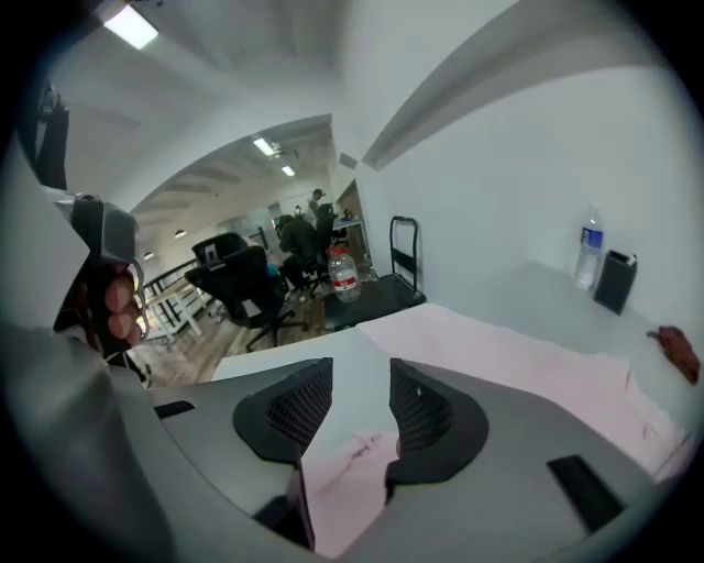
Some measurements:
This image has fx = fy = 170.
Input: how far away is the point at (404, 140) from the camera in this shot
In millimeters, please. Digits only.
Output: 912
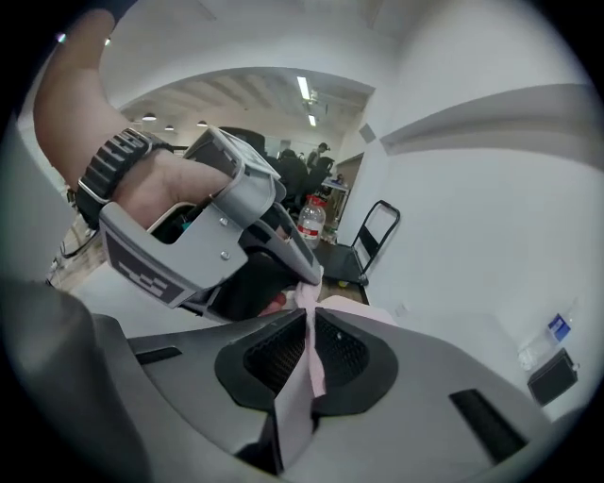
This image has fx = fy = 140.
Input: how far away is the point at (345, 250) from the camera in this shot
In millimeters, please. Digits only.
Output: 1506
